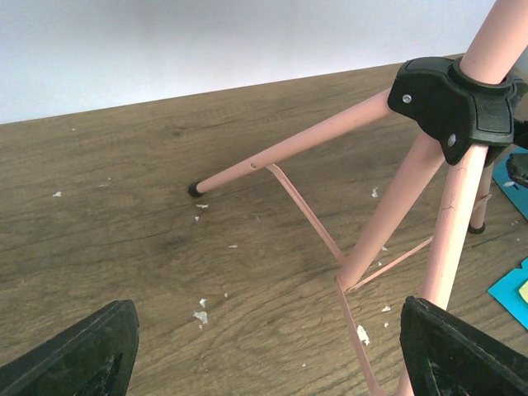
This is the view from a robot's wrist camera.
In the direction the gripper is pointing, how far off is the pink leg seen at 424,158? Roughly is fine. 4 inches
Hey, is the stand leg seen at 463,181 within 3.3 inches of your fingertips right now? Yes or no? no
sideways offset the pink leg seen at 424,158 vs gripper
Roughly is fine. right: 4 inches
Identify whether the end effector should move up or down in the wrist image to point at the pink leg seen at 424,158. up
